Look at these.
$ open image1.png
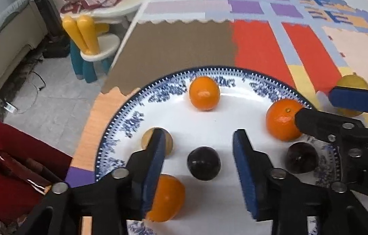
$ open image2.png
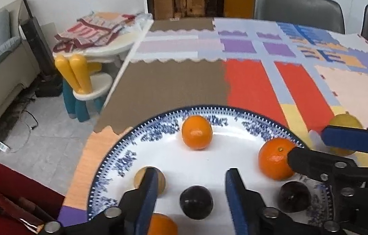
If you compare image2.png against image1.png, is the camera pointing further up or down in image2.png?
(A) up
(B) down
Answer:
A
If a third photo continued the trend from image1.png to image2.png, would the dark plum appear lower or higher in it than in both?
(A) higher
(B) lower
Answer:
B
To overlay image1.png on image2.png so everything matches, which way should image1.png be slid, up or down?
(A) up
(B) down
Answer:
B
